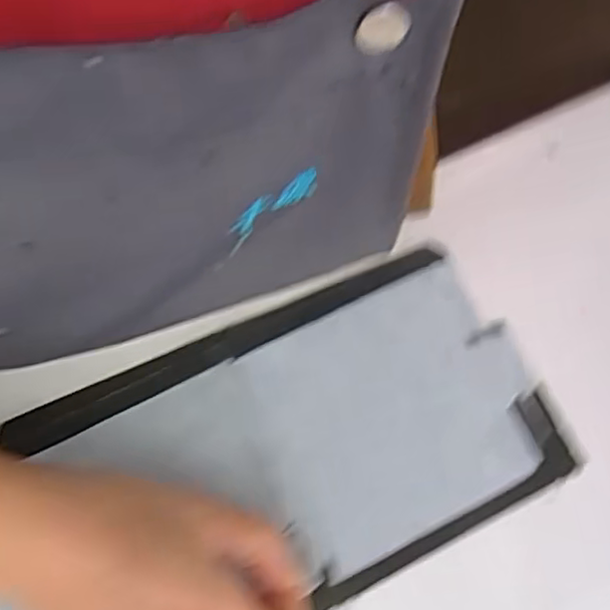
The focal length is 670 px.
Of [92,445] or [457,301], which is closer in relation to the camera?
[92,445]

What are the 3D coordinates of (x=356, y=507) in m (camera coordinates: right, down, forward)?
(0.023, 0.089, 0.287)

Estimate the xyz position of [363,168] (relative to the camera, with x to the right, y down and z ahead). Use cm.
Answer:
(2.1, -4.8, 24.4)

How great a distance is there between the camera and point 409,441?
299 mm

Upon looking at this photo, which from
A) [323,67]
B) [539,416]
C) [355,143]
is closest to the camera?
[323,67]

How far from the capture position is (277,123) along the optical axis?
201 millimetres

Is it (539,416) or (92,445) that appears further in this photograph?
(539,416)

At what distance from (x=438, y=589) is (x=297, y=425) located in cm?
9.4

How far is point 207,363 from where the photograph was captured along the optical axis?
305 millimetres

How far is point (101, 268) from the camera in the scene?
8.31 inches

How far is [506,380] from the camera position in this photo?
0.314 m

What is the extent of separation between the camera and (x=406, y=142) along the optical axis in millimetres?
234

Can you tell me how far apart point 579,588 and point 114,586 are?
20.7 centimetres

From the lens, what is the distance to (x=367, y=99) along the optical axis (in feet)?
0.720

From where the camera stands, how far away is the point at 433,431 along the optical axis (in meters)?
0.302

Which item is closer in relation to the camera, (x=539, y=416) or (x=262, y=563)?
(x=262, y=563)

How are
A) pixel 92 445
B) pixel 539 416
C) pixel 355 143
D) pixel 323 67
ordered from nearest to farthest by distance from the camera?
1. pixel 323 67
2. pixel 355 143
3. pixel 92 445
4. pixel 539 416

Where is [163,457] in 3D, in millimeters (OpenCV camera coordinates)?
(-61, 66, 285)

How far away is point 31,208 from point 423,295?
20.0 cm

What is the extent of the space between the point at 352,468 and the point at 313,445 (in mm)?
20

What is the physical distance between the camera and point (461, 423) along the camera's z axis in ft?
1.000
